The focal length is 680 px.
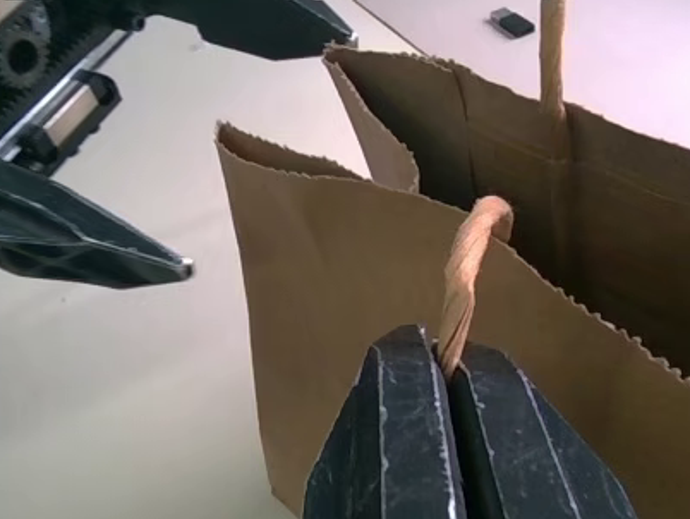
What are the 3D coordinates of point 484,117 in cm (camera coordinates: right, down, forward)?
(2.7, -2.7, 13.1)

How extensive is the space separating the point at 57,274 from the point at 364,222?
67mm

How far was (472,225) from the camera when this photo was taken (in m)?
0.10

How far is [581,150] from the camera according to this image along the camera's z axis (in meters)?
0.12

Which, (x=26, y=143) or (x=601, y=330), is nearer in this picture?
(x=601, y=330)

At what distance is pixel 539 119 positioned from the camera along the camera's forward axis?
12.3 cm

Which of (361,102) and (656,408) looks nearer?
(656,408)

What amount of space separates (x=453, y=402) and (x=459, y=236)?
28mm

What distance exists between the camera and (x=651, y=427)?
88 millimetres

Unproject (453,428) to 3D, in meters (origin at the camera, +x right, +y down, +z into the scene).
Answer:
(0.012, 0.019, 0.075)

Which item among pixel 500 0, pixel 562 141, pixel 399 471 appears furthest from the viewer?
pixel 500 0

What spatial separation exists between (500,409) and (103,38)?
6.50 inches

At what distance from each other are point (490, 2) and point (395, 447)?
0.45 meters

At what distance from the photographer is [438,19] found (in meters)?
0.46

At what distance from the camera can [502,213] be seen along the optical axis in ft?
0.33

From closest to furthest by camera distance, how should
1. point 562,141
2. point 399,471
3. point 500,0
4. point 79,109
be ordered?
point 399,471 < point 562,141 < point 79,109 < point 500,0

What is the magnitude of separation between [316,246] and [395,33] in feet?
1.17

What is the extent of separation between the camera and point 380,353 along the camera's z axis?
0.08 meters

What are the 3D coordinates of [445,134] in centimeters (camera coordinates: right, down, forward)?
(2.0, -2.5, 13.6)

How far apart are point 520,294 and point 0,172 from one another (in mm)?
104

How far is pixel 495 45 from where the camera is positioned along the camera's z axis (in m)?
0.42

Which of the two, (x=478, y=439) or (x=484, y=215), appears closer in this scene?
(x=478, y=439)

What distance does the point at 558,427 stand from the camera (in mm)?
70
